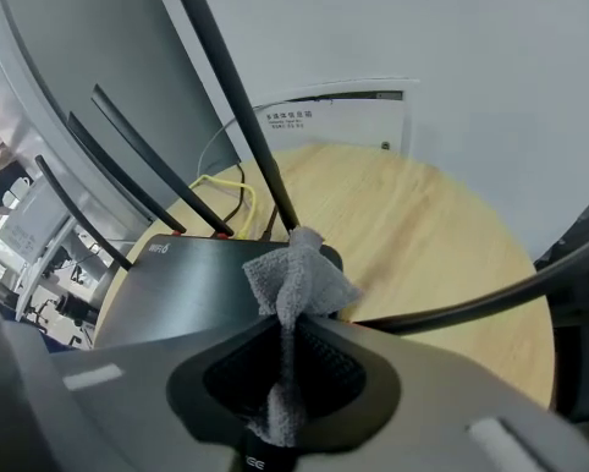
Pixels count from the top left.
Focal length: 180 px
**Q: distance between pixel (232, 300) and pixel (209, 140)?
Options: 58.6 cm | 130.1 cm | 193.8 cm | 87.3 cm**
58.6 cm

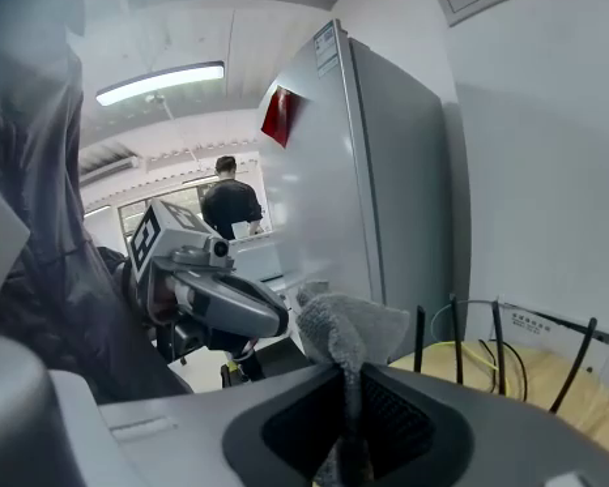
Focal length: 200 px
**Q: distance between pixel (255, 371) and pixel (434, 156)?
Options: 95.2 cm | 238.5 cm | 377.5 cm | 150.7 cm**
95.2 cm

